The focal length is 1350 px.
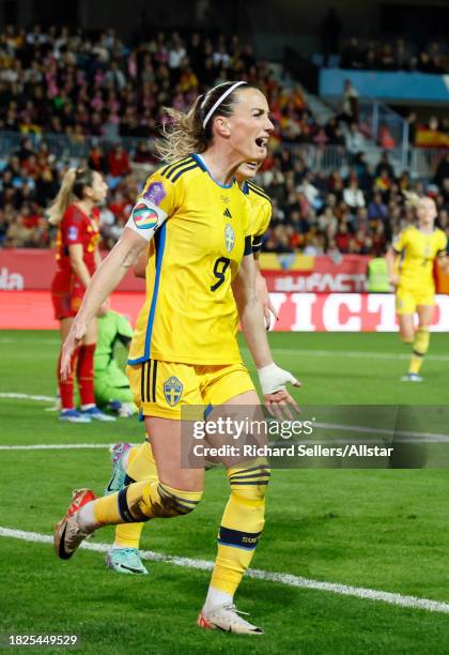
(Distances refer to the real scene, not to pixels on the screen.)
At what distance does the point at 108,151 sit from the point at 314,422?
24.8 m

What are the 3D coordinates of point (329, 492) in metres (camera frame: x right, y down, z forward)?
(0.69, 1.09, 8.86)

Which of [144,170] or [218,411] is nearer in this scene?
[218,411]

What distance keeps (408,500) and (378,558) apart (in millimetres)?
1802

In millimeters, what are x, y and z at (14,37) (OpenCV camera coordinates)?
(-5351, -7366, 34344)

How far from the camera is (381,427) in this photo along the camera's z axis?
8414 millimetres

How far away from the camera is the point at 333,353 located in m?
21.0

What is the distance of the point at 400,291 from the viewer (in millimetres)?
17812

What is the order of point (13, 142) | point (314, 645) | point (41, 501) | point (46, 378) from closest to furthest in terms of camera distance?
point (314, 645) → point (41, 501) → point (46, 378) → point (13, 142)

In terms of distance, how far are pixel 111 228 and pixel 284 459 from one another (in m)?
22.0

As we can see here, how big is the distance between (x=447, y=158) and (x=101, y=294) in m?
31.6

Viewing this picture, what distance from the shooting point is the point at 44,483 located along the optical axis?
899 centimetres

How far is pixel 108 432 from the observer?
11.6m

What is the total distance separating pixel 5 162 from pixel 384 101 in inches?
694

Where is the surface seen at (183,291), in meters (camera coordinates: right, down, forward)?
(-0.17, -0.15, 5.60)

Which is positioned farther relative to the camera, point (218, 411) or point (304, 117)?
point (304, 117)

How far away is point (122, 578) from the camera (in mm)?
6352

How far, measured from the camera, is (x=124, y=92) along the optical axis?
34.1 m

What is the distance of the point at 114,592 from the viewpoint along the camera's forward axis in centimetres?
607

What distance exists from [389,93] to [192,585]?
38.3m

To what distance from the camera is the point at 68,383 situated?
1228 cm

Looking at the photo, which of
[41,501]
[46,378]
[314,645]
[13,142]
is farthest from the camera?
[13,142]
